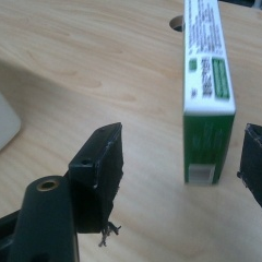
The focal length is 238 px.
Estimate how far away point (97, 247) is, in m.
0.17
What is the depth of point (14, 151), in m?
0.23
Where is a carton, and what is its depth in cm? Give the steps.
Position in the image: (207, 92)
Edges: (183, 92), (233, 92)
Apparent size = 233 - 183 = 50 px
Real size ~ 2.7 cm
Distance from the camera = focal length * real size / apparent size = 238 * 2.7 / 50 = 12.9 cm
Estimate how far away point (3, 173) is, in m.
0.21
